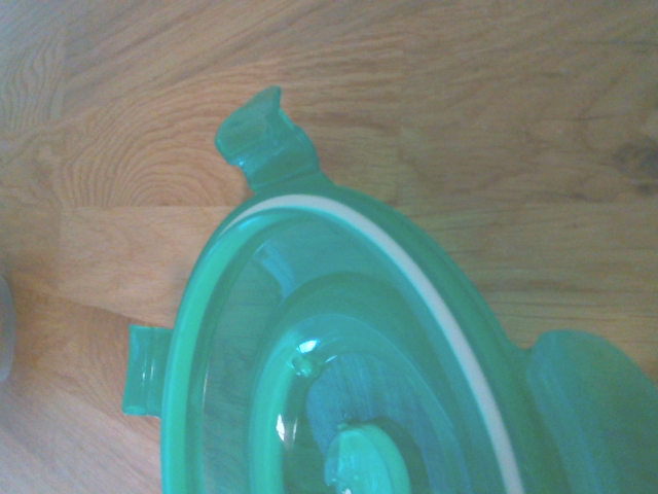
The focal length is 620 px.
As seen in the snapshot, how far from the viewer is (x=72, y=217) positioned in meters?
0.329

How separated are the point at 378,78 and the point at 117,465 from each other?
21.7cm

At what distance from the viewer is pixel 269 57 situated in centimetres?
20.8

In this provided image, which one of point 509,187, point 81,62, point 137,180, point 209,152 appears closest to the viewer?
point 509,187

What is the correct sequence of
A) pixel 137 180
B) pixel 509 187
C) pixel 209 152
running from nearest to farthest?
pixel 509 187, pixel 209 152, pixel 137 180

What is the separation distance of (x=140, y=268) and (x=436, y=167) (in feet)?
0.532

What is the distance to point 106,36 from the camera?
0.301 meters

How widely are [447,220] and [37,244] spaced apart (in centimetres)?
29.1

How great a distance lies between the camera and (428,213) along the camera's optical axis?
6.30 inches

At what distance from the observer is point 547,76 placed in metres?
0.137

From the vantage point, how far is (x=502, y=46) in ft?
0.477

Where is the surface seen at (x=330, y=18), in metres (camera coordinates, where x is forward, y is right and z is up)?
(0.187, 0.000, 0.067)

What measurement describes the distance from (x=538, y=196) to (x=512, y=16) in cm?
4.2

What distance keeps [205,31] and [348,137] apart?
9.0cm

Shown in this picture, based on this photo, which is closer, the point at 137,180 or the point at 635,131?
the point at 635,131

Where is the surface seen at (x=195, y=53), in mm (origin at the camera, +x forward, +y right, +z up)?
(241, -52, 73)

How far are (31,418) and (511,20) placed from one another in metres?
0.353

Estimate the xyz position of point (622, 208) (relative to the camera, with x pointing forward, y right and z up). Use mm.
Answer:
(126, 58, 7)

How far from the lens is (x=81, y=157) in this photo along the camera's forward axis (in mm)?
321

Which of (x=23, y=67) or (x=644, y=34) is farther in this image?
(x=23, y=67)

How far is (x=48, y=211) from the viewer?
354 mm

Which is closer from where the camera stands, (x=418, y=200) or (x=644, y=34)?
(x=644, y=34)

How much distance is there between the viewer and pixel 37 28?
0.372 m
